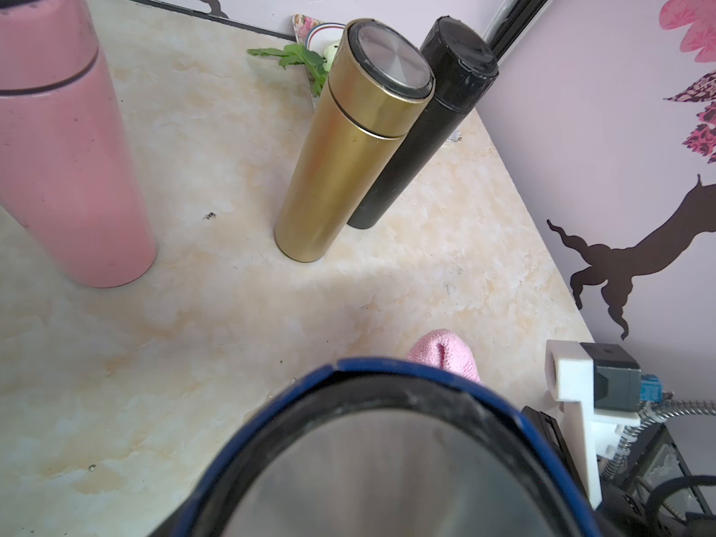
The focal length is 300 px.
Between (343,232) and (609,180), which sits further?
(609,180)

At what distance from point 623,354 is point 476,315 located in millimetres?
244

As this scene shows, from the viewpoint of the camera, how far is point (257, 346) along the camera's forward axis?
0.967 feet

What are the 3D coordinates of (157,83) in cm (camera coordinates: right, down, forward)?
(-22.8, -19.8, 35.2)

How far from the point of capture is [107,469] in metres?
0.228

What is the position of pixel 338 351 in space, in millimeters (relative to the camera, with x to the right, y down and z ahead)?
(-19, 82, 324)

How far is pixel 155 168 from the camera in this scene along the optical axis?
0.317m

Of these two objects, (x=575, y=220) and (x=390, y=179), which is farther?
(x=575, y=220)

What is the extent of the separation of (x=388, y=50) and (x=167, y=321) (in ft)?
0.868

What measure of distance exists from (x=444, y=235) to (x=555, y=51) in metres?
0.464

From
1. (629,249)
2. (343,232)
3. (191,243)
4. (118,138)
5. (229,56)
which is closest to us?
(118,138)

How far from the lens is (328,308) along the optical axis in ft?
1.107

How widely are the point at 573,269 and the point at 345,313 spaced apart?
543 mm

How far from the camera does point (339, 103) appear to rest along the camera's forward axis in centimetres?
18.0

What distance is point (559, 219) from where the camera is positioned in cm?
61.6

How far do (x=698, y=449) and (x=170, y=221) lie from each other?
855mm

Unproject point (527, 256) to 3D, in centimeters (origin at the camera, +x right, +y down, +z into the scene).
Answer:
(31.5, -2.2, 53.5)

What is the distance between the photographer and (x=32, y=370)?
0.756ft

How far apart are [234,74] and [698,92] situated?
685 mm

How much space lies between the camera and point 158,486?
23.5 centimetres

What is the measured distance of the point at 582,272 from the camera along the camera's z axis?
595mm

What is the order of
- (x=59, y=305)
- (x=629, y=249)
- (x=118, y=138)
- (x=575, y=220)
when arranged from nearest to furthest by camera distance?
(x=118, y=138), (x=59, y=305), (x=629, y=249), (x=575, y=220)

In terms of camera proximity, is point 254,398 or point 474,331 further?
point 474,331
